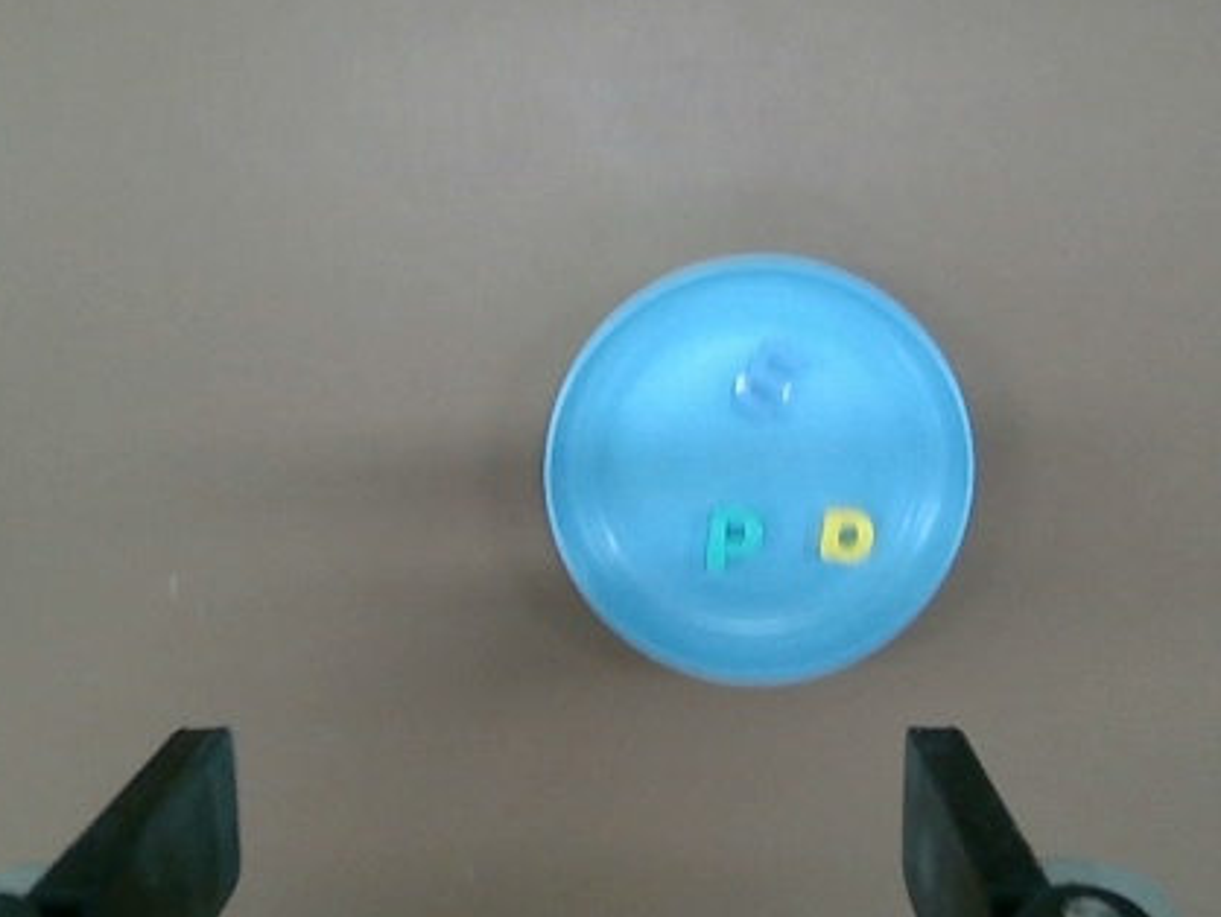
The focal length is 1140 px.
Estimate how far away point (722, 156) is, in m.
0.536
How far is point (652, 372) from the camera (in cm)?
53.6
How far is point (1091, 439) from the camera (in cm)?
54.7
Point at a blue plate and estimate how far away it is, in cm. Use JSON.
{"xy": [763, 442], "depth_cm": 54.0}
